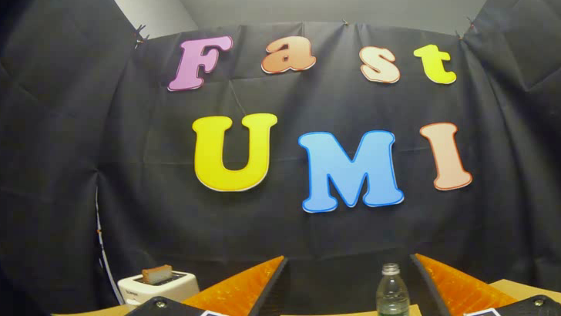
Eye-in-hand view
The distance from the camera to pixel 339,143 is 0.83 m.
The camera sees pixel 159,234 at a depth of 0.79 m.
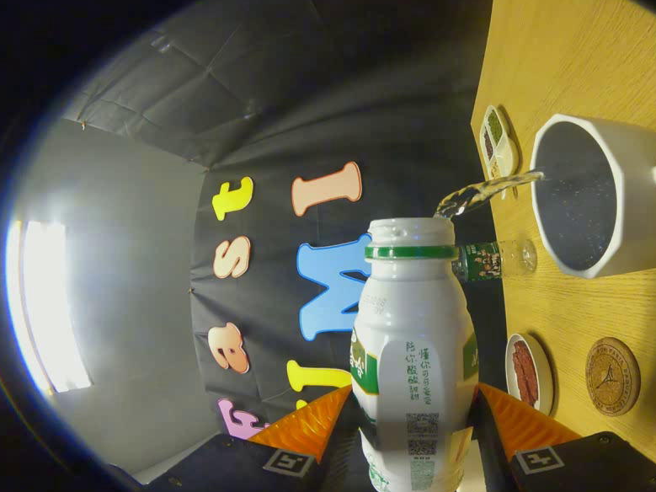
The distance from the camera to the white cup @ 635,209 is 0.04 m.
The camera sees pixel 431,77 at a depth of 0.75 m.
